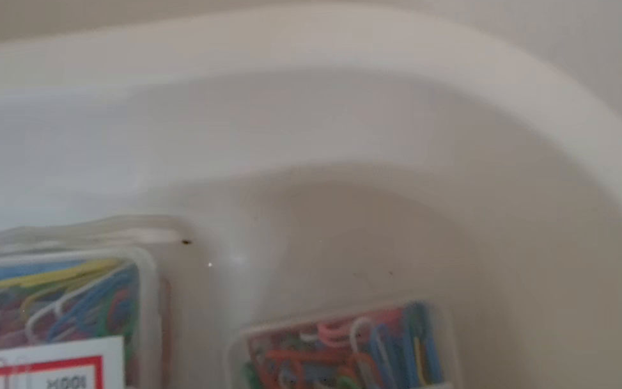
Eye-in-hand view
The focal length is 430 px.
In the real scene, pixel x=13, y=9 and pixel x=95, y=9 are separated by twenty-five millimetres, point to point.
The estimated depth of pixel x=583, y=29 from the camera is one hundred twenty-six millimetres.
Between pixel x=533, y=18 and pixel x=112, y=252, the distance is one hundred thirty-two millimetres.
The distance between the camera and pixel x=533, y=18 comes out to one hundred twenty-seven millimetres.
Looking at pixel x=112, y=252 and pixel x=519, y=12, the camera sits closer to pixel x=112, y=252.
